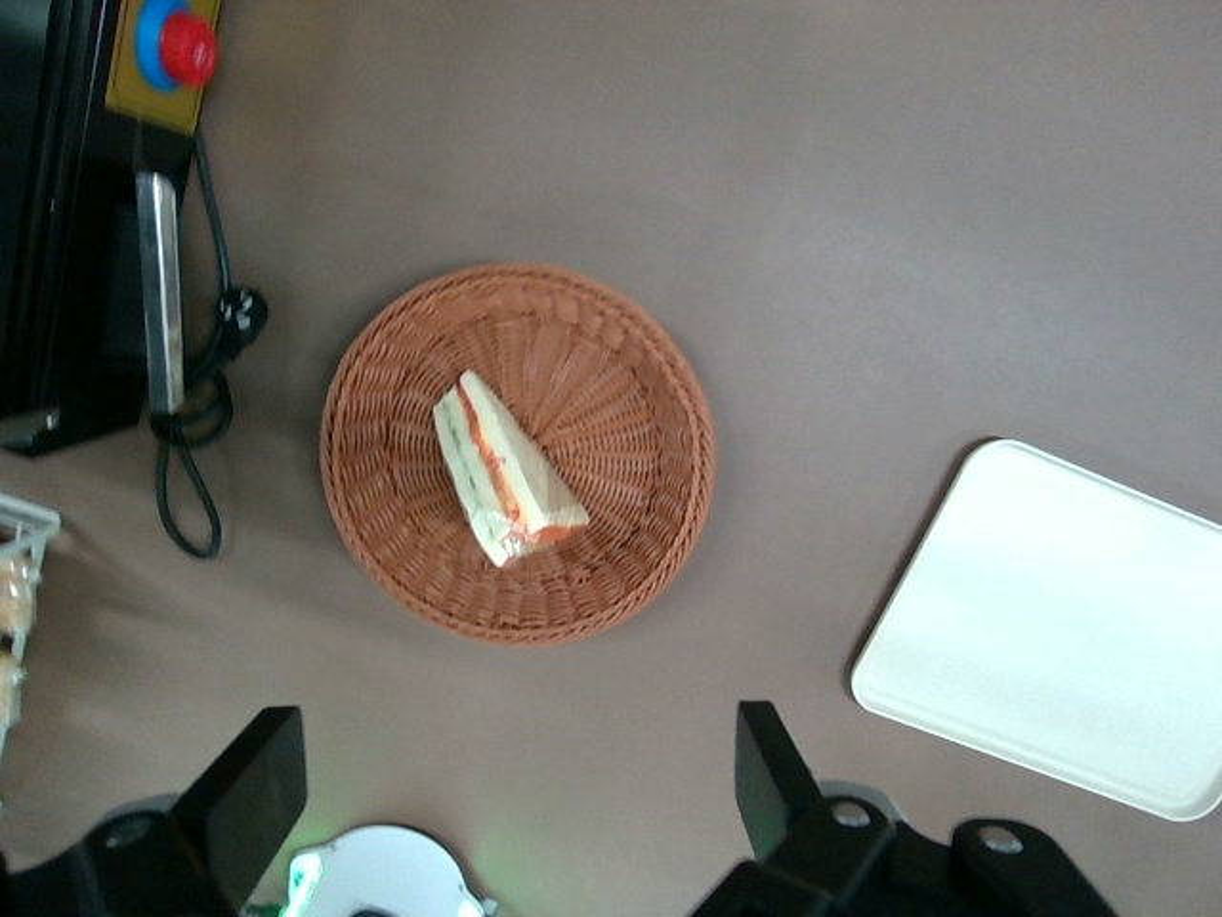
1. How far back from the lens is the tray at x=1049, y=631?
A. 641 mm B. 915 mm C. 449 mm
A. 641 mm
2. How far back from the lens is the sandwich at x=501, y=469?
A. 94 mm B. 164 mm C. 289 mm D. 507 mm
D. 507 mm
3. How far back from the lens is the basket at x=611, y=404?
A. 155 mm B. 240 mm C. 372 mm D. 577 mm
D. 577 mm
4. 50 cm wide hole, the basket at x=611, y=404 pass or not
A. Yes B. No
A. Yes
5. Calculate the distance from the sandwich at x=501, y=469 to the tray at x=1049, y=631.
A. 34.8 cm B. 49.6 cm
B. 49.6 cm
